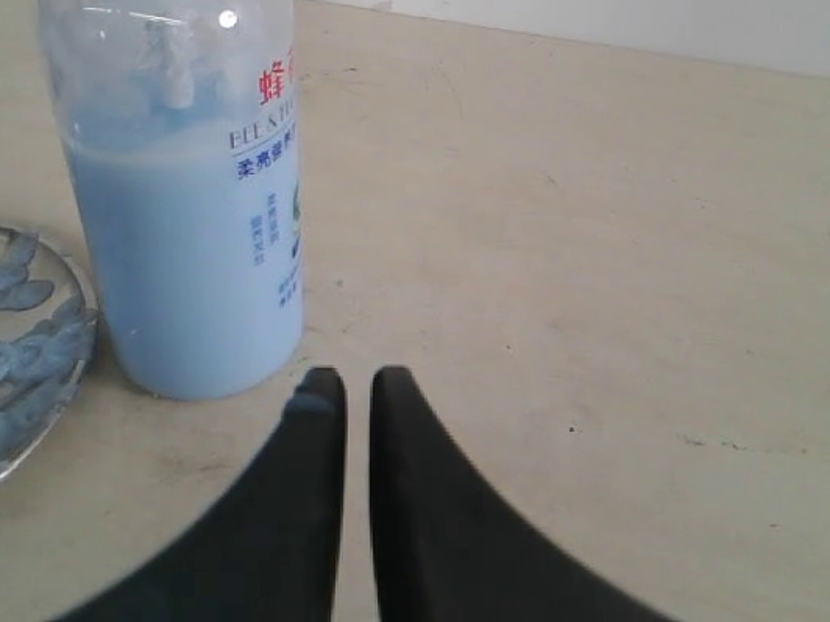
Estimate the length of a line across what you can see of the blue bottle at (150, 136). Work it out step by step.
Physical size ≈ 8.0 cm
Opposite edges: (63, 142), (298, 127)
Size in pixels = √((298 - 63)² + (142 - 127)²) = 235 px
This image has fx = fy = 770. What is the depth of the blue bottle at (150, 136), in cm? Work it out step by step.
Distance = focal length · physical size / size in pixels = 770 · 8.0 / 235 = 26.2 cm
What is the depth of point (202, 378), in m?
0.31
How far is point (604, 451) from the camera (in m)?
0.30
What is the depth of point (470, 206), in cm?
42.9
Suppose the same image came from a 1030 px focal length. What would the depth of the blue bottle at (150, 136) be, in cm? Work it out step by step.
Distance = focal length · physical size / size in pixels = 1030 · 8.0 / 235 = 35.1 cm
